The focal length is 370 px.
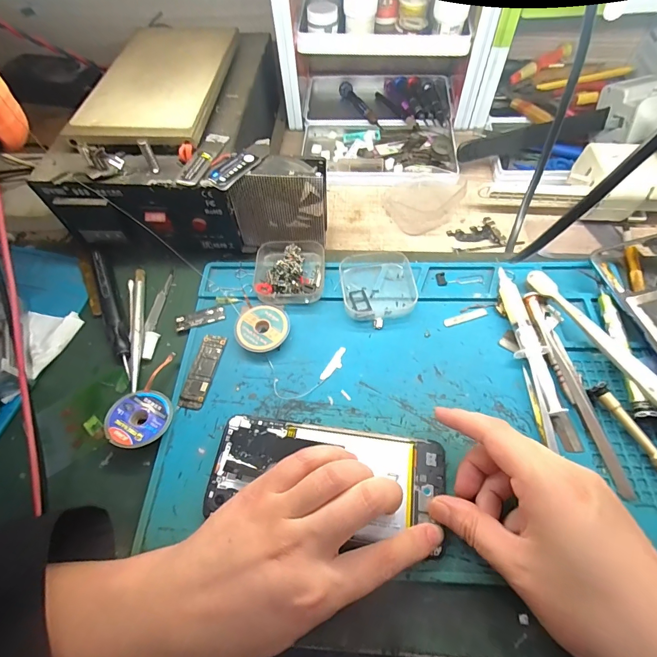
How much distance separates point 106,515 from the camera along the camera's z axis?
0.25 metres

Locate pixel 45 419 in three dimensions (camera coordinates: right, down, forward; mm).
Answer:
(-216, 69, 283)

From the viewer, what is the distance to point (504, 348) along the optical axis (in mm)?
302

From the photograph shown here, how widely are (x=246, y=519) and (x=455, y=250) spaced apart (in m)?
0.29

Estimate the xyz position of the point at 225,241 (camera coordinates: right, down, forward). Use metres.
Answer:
(-0.096, -0.081, 0.347)

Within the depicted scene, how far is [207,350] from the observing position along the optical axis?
309 millimetres

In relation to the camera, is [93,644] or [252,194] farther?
[252,194]

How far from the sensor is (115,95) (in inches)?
12.90

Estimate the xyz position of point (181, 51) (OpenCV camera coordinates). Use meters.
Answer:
(-0.138, -0.261, 0.350)

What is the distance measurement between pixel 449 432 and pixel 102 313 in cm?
30.8

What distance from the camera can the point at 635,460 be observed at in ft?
0.84

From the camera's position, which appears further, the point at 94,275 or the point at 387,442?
the point at 94,275

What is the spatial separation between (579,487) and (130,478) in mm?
281

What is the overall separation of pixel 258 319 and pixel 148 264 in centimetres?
13.6

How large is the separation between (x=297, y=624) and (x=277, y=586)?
0.066 ft

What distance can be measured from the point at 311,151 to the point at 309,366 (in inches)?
10.79

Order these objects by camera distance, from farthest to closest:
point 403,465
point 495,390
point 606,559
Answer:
point 495,390 > point 403,465 > point 606,559

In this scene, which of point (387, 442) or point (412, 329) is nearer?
point (387, 442)

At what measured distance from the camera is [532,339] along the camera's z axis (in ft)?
0.96

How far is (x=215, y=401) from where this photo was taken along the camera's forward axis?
0.29 meters

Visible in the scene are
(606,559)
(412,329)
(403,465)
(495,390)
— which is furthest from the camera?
(412,329)

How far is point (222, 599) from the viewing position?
18.3cm

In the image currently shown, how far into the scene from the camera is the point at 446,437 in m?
0.27
